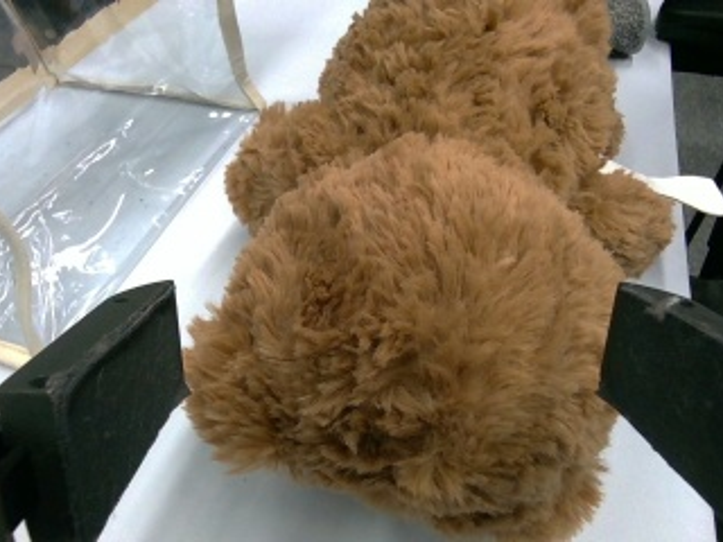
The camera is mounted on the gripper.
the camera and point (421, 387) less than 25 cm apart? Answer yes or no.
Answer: Yes
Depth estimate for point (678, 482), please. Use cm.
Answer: 20.3 cm
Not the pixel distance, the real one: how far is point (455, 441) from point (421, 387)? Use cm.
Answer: 1.6 cm
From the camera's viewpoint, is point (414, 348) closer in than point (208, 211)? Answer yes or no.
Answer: Yes
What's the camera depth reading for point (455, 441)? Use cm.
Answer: 12.2 cm
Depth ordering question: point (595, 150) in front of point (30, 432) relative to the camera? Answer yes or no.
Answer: No
